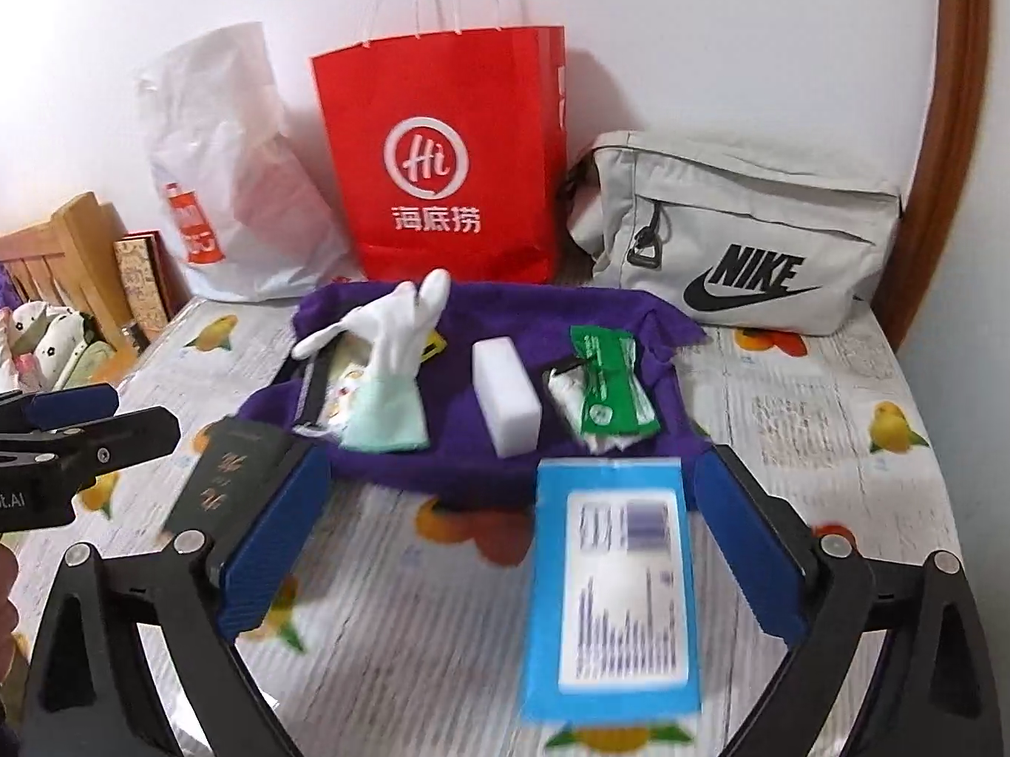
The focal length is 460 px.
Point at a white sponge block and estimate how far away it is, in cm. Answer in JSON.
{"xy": [509, 404], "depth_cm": 30.7}
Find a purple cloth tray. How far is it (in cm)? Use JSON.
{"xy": [464, 471], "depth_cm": 28.6}
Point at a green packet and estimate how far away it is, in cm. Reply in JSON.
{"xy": [616, 408], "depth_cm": 31.1}
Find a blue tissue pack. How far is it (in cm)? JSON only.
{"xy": [612, 618], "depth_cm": 18.7}
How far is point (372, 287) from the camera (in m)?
0.46
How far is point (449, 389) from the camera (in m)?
0.39
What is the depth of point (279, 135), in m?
0.44
